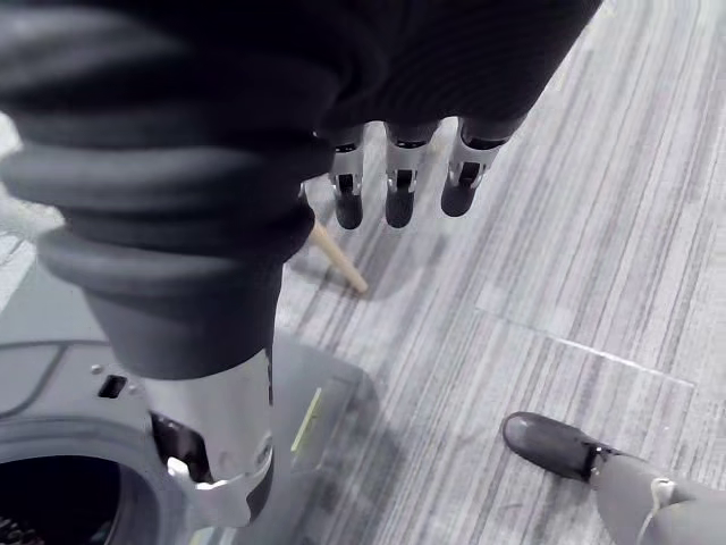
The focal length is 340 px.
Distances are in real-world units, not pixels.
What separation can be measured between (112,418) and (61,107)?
291mm

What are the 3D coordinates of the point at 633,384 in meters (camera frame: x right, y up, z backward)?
(0.413, -0.145, -0.503)

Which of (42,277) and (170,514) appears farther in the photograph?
(170,514)

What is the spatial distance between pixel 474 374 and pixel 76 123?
61.5cm

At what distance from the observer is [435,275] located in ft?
2.189

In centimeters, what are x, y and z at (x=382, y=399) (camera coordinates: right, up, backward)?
(5.4, -20.5, -62.1)

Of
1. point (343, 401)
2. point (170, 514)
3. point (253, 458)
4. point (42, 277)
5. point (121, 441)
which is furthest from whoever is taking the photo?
point (343, 401)

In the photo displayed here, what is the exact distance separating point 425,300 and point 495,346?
14.7 cm

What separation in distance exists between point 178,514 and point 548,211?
0.710m

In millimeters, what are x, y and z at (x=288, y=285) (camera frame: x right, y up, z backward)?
(-148, 1, -788)

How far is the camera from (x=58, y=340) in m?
0.211

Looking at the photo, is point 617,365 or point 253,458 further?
point 617,365

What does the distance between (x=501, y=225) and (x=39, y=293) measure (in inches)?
26.12

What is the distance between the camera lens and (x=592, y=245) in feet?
1.926

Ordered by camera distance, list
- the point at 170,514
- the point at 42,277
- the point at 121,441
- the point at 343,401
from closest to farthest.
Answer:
the point at 42,277 → the point at 121,441 → the point at 170,514 → the point at 343,401

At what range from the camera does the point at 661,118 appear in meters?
0.621

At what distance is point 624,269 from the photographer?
558 mm

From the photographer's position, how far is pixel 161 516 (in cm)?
32.5

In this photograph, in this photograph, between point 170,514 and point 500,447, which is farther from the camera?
point 500,447

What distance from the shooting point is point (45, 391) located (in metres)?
0.213

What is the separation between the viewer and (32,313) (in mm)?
197

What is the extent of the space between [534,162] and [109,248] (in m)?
0.780

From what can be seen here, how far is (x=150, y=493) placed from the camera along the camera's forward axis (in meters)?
0.310
